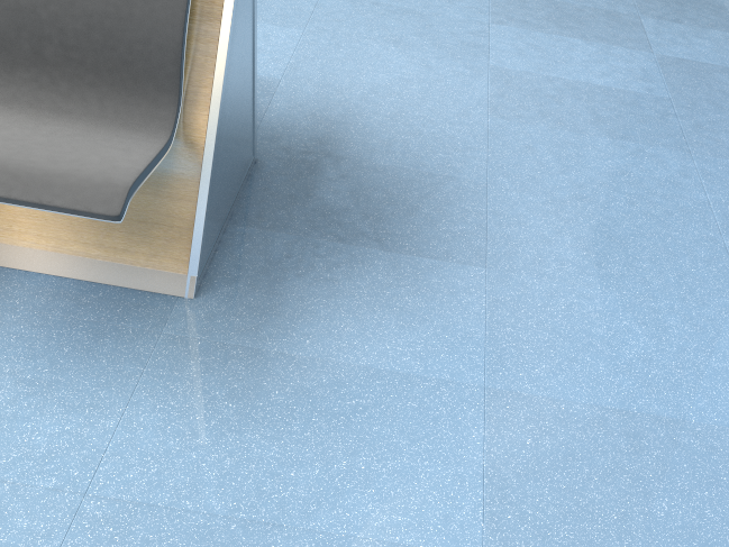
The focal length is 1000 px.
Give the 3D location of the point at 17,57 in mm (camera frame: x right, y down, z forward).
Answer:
(-762, -476, 2241)

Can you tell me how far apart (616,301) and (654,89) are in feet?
5.31

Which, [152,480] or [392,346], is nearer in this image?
[152,480]

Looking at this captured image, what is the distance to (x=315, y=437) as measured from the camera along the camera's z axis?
2.06m

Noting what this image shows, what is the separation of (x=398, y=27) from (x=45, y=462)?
2664 mm

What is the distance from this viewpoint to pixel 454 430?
213cm

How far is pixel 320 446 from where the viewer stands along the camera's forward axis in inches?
80.4

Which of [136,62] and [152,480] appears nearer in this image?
[152,480]

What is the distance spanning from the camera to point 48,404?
2046 millimetres

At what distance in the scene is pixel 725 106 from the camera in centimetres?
389

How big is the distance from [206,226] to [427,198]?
79cm

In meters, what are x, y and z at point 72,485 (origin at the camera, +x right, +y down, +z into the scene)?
(-0.53, 0.39, 1.88)

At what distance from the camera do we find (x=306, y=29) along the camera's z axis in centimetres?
392

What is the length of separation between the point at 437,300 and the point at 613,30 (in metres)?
2.46

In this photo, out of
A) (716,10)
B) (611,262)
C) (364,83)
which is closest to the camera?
(611,262)

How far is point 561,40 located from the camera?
4.24m

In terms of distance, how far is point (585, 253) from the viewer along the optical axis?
2.80m

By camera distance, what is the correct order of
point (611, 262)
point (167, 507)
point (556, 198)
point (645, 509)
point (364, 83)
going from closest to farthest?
point (167, 507) < point (645, 509) < point (611, 262) < point (556, 198) < point (364, 83)

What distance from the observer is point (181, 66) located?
221 cm

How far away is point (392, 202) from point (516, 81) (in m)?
1.16

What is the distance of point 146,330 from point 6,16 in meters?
0.75

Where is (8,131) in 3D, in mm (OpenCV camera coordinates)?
(-742, -297, 2132)

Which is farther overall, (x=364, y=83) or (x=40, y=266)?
(x=364, y=83)
